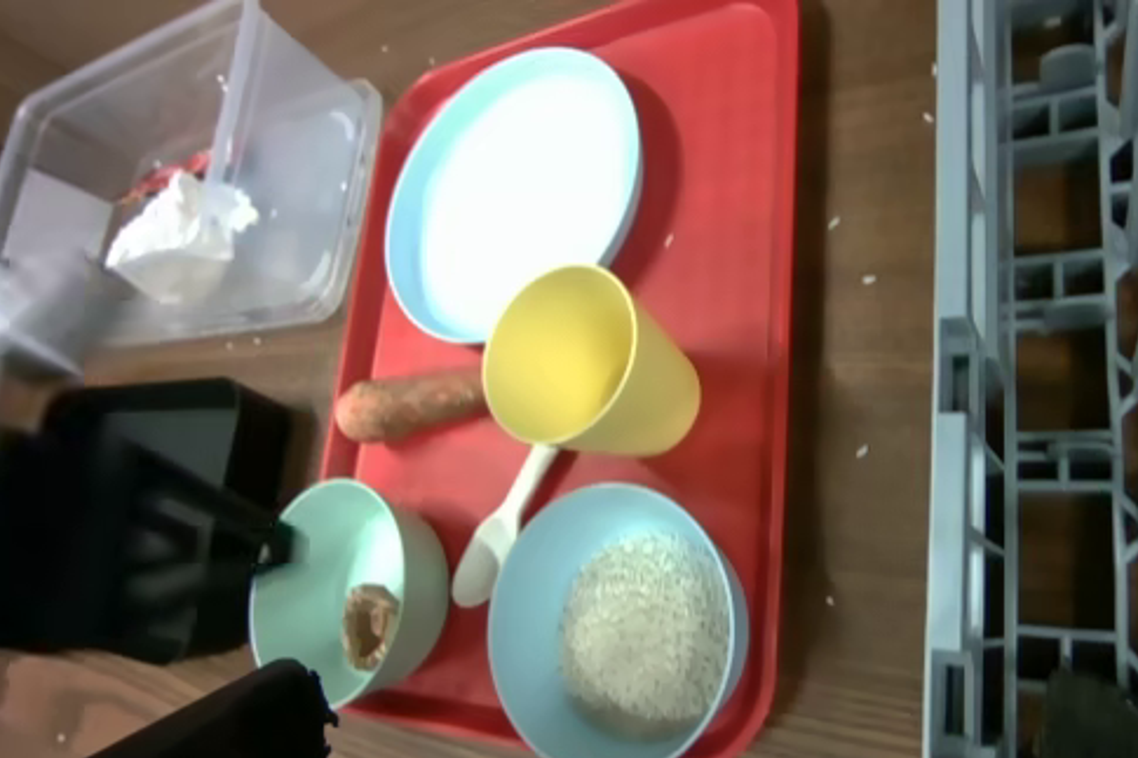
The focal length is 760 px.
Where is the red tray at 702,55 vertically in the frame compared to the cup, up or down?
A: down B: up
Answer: B
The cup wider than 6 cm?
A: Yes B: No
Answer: A
